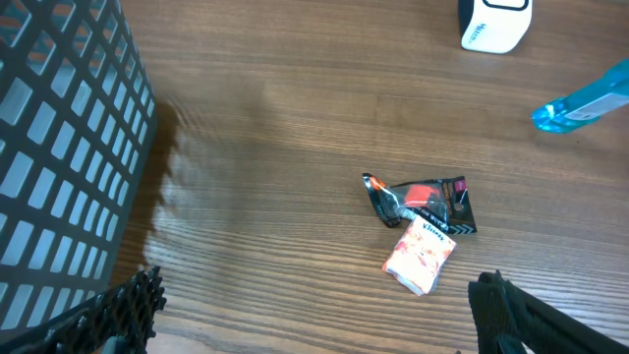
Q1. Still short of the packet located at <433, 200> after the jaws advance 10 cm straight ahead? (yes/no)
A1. yes

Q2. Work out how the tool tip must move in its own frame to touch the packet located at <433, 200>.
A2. right: 5.6 in, down: 4.7 in and forward: 10.3 in

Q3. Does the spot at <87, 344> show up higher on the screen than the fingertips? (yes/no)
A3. no

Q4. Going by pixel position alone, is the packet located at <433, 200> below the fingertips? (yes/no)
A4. no

